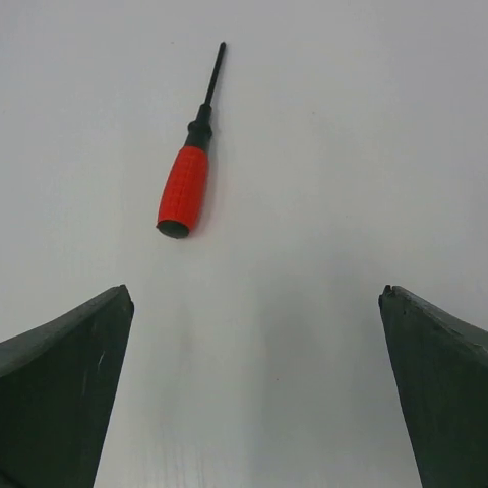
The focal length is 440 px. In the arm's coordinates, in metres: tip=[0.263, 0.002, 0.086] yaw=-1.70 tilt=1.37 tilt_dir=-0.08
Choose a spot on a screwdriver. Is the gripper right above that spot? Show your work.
Screwdriver: pixel (187, 173)
Where the gripper would land: (291, 350)
Offset right in the image: about -0.056 m
Offset up in the image: about 0.102 m
Image right, in the arm's axes = (cos(yaw), sin(yaw)) = (cos(-1.70), sin(-1.70)) = (-0.129, -0.992)
Image up, in the arm's axes = (-sin(yaw), cos(yaw)) = (0.992, -0.129)
Move = offset right * image right + offset up * image up = -0.056 * (-0.129, -0.992) + 0.102 * (0.992, -0.129) = (0.108, 0.042) m
Goal = tip + move = (0.263, 0.002) + (0.108, 0.042) = (0.371, 0.044) m
Length of the move = sqrt(0.108^2 + 0.042^2) = 0.116 m
Lined up (within 0.02 m)? 0.116 >= 0.02, so no
